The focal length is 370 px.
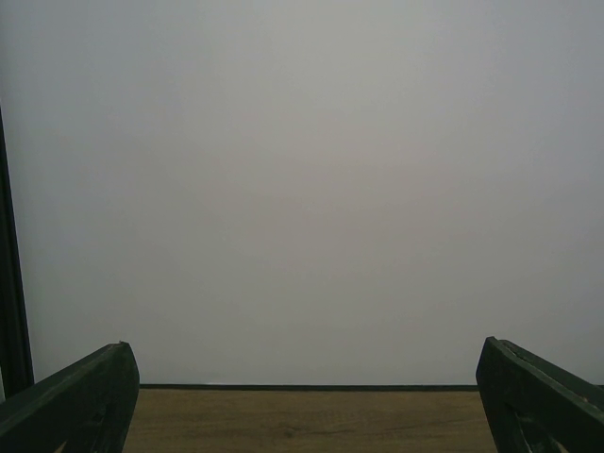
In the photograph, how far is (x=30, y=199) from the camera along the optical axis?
534 mm

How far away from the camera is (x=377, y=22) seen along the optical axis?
1.725ft

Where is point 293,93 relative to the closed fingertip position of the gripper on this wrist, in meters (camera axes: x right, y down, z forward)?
(-0.019, -0.232, 0.442)

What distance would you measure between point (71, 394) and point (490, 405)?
3.66 inches

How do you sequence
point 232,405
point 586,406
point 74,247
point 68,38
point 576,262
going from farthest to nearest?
point 576,262 → point 232,405 → point 74,247 → point 68,38 → point 586,406

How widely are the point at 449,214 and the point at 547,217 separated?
0.185 meters

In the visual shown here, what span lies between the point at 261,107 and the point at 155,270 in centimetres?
30.3

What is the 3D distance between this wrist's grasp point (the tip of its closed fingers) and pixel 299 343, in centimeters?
57.8

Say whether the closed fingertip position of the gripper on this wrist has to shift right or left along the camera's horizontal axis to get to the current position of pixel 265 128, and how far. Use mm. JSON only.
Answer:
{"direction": "left", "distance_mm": 60}

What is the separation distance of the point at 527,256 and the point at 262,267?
470 mm

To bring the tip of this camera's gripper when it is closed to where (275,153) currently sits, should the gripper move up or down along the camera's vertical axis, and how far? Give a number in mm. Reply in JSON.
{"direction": "up", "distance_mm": 149}

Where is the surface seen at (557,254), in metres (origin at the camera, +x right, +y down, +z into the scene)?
(0.457, 0.045, 0.665)

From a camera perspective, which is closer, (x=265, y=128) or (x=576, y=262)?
(x=265, y=128)

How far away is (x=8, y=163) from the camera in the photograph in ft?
1.698

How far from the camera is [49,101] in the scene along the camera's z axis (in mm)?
503

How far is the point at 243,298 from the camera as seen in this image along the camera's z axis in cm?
61.4

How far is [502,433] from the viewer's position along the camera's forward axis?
84 millimetres

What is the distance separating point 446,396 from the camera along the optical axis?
666 millimetres

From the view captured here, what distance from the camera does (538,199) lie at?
630 mm

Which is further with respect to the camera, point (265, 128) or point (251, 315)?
point (251, 315)

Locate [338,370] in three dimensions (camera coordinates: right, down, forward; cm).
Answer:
(5.9, 25.7, 67.4)

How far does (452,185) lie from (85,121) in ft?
1.848

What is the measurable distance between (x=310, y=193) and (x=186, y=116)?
0.214 meters

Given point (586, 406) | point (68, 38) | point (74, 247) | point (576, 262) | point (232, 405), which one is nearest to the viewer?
point (586, 406)

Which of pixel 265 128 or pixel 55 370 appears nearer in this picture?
pixel 265 128

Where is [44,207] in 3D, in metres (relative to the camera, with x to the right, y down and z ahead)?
(-0.385, -0.033, 0.539)

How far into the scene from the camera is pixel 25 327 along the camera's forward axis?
0.577 m
